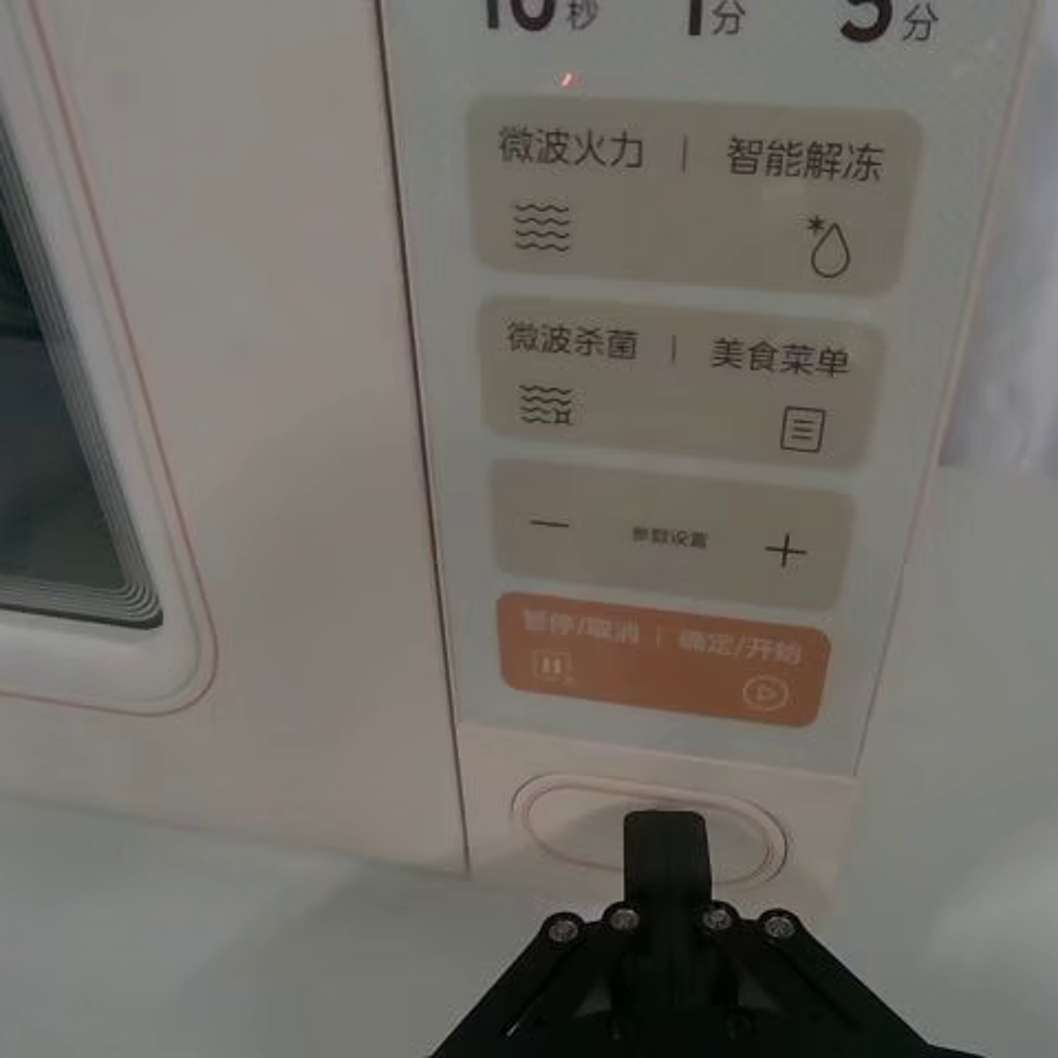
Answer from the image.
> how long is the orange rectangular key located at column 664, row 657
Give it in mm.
58
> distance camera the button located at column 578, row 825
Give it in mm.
184
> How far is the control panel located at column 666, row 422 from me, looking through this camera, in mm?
130
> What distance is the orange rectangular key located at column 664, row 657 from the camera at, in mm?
155
